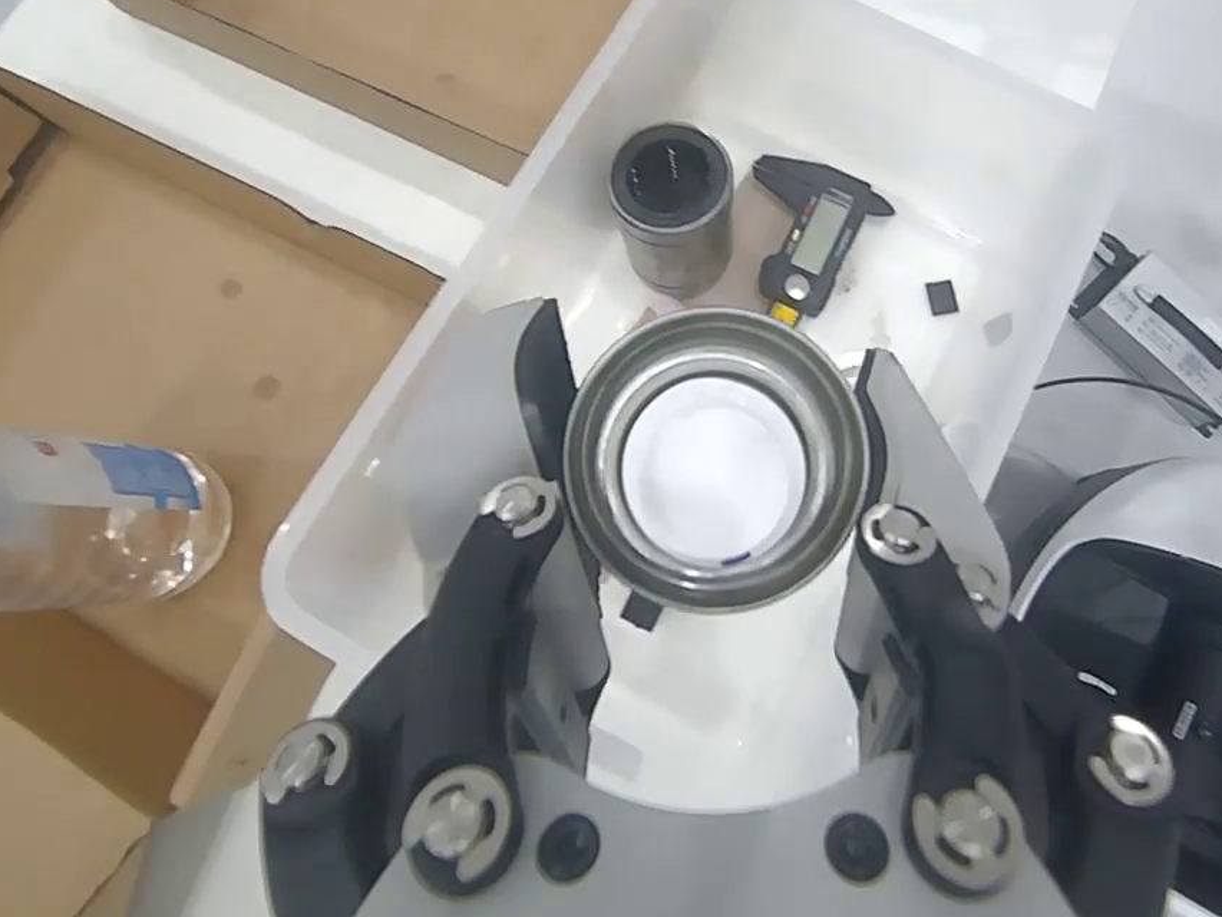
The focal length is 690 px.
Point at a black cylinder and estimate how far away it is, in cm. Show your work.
Location: (671, 175)
Endpoints: (616, 211), (730, 211)
Size in the image = 730 - 616 = 114 px
Real size ~ 4.5 cm
Depth = focal length * real size / size in the image = 690 * 4.5 / 114 = 27.2 cm
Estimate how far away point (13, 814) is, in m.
0.23
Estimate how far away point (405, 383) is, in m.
0.23
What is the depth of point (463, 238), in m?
0.35
